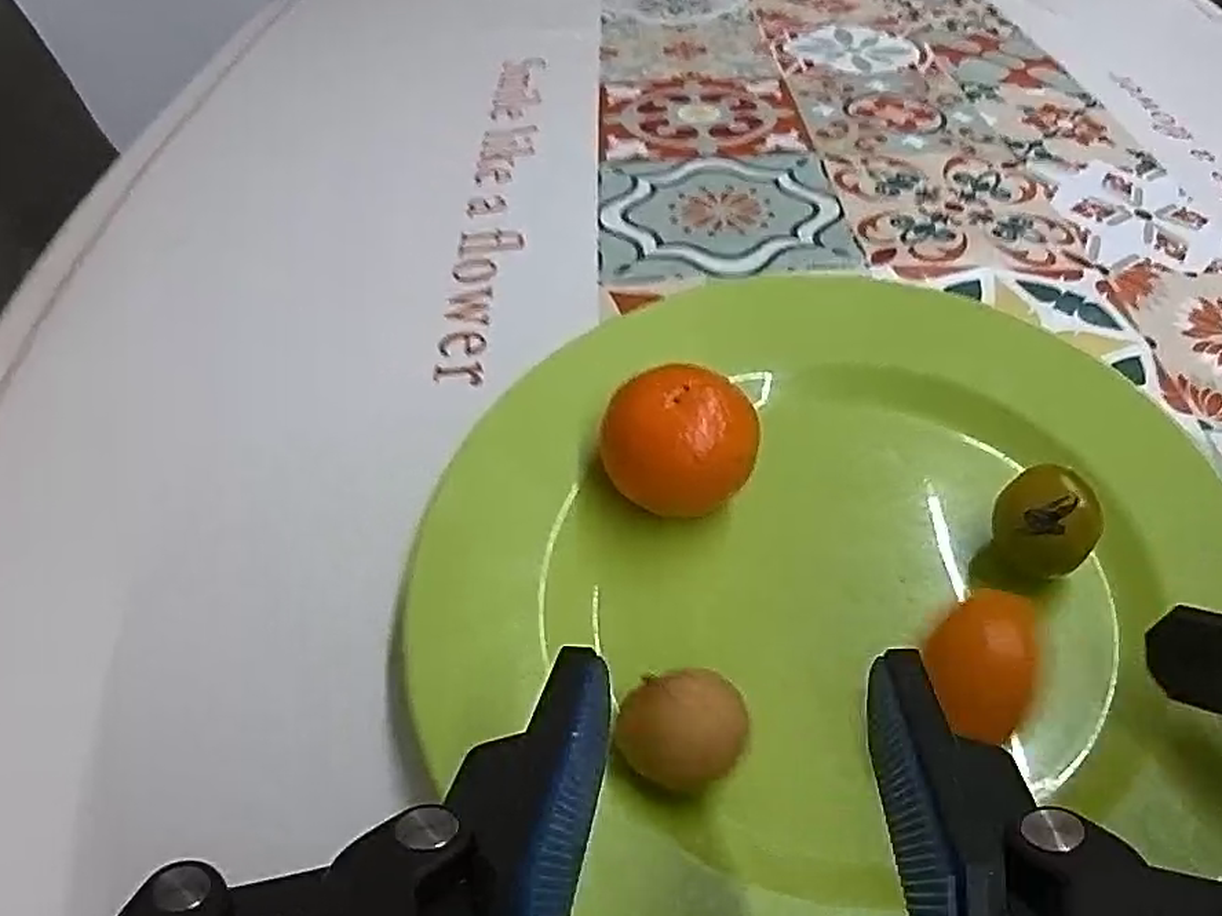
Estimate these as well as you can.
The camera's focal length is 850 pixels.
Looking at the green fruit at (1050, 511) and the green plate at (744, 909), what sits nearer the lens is the green plate.
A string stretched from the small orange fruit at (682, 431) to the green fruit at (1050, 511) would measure 9 cm.
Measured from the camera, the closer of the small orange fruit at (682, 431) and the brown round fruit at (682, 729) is the brown round fruit.
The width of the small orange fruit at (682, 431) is 4 cm.
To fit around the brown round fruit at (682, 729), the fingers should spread 3 cm.
